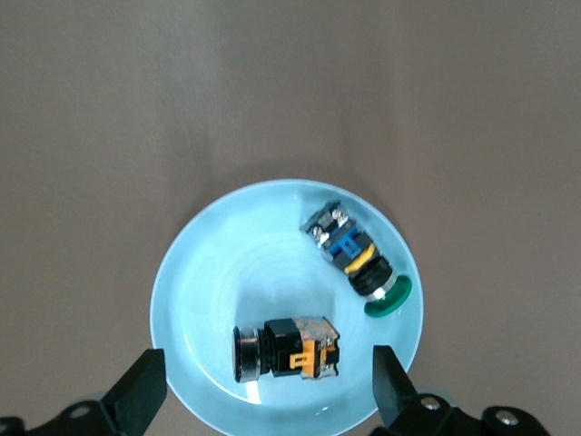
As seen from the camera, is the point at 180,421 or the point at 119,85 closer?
the point at 119,85

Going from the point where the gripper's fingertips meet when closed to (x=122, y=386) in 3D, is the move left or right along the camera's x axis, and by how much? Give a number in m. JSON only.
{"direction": "left", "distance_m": 0.048}

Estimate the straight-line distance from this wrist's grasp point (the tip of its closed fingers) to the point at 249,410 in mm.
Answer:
119

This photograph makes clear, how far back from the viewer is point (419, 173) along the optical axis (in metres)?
0.256

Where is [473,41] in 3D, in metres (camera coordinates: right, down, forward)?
(0.130, -0.131, 0.252)

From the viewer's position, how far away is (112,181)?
0.775 ft

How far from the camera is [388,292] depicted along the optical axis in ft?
0.760

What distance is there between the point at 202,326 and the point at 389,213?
0.513ft

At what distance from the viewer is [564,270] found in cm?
27.4

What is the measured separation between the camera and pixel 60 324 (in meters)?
0.241

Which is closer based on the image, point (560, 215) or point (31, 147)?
point (31, 147)

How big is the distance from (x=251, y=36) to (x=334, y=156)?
0.099 m

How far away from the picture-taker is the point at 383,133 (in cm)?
25.1

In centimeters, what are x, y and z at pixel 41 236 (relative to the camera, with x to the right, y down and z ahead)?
(-17.0, 1.0, 23.5)

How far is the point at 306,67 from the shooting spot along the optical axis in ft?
0.795

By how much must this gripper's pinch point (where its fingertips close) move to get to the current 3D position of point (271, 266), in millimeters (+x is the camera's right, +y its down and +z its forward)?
(-5, -31, 85)

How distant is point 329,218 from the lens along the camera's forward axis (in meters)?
0.219

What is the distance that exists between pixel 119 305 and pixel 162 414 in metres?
0.086

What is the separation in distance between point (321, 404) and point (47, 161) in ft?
0.843

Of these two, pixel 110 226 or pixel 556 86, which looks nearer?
pixel 110 226

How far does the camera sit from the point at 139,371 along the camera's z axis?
0.128 meters

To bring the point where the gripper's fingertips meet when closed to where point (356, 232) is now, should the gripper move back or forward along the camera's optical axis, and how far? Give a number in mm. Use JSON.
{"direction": "forward", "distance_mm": 60}

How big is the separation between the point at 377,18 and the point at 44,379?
342 millimetres

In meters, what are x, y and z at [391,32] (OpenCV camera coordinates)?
(0.069, -0.134, 0.246)

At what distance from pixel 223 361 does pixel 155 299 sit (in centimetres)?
6.9
